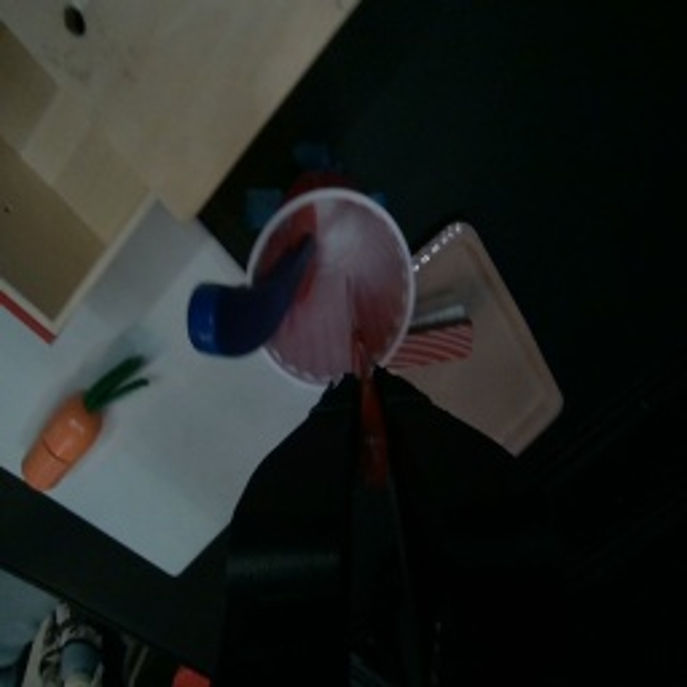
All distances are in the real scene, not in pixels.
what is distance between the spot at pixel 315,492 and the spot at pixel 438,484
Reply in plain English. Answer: Just about 2.4 centimeters.
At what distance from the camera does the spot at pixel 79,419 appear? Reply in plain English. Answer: The camera is 35.1 centimeters from the spot at pixel 79,419.
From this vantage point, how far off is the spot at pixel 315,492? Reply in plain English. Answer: 8.0 centimeters from the camera.
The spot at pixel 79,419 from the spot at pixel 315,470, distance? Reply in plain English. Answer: Roughly 34.2 centimeters.
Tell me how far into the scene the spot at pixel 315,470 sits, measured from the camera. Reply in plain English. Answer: The camera is 8.7 centimeters from the spot at pixel 315,470.
